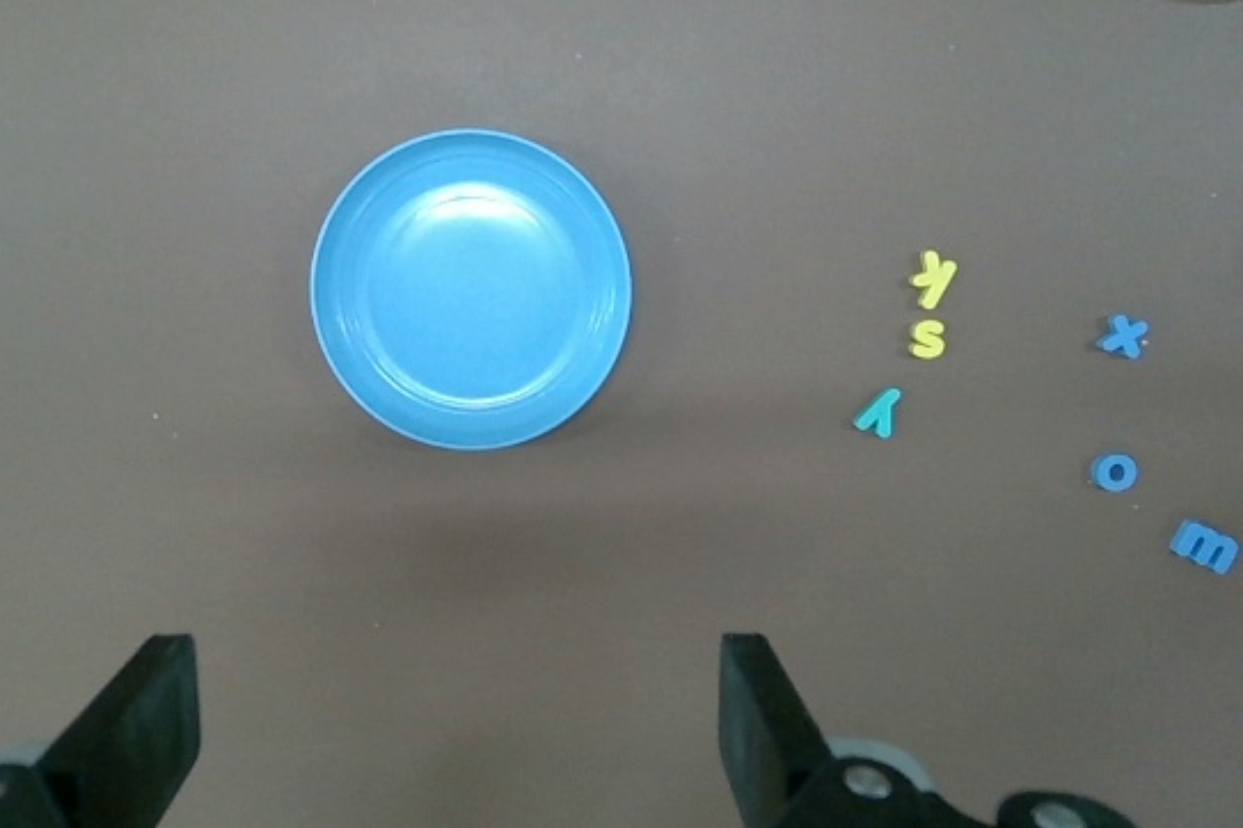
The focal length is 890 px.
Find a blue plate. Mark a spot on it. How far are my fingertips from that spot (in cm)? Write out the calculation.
Where the fingertips would meet: at (461, 653), depth ≈ 16.4 cm
Blue plate: at (472, 275), depth ≈ 56.0 cm
Ahead = object depth - fingertip depth = 56.0 - 16.4 = 39.6 cm
Right of the fingertips ≈ -1.8 cm
Down from the fingertips ≈ -8.9 cm
Straight-line distance = sqrt(ahead^2 + right^2 + down^2) = sqrt(39.6^2 + (-1.8)^2 + (-8.9)^2) = 40.6 cm
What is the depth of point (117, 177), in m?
0.566
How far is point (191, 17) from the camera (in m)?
0.554
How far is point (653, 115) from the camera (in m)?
0.555
